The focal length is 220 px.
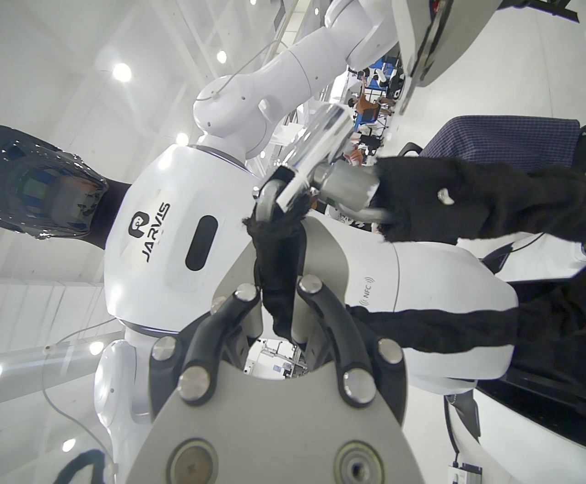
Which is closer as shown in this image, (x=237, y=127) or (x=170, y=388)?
(x=170, y=388)

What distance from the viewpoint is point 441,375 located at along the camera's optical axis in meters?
0.279

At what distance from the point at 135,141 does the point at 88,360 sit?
3.748 metres

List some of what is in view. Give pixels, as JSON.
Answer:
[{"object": "black-sleeved cable", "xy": [458, 205]}]

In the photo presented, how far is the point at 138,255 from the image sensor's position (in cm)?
25.6

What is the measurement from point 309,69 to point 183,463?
0.454 m

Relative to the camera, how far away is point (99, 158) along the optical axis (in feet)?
10.144

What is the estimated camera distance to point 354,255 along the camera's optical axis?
12.07 inches

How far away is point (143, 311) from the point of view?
10.52 inches

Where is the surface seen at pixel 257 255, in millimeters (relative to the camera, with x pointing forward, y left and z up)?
(102, 12, -9)

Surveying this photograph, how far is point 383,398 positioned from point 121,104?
14.267 ft

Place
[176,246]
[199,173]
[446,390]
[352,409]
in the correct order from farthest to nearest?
[446,390] → [199,173] → [176,246] → [352,409]

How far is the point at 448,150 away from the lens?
2.774ft

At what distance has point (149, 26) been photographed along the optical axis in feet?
9.841

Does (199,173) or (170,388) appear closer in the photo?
(170,388)

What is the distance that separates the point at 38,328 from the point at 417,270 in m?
4.249

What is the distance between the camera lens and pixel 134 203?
0.922 feet

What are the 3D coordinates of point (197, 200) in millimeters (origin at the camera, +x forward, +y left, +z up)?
(270, 104, 44)
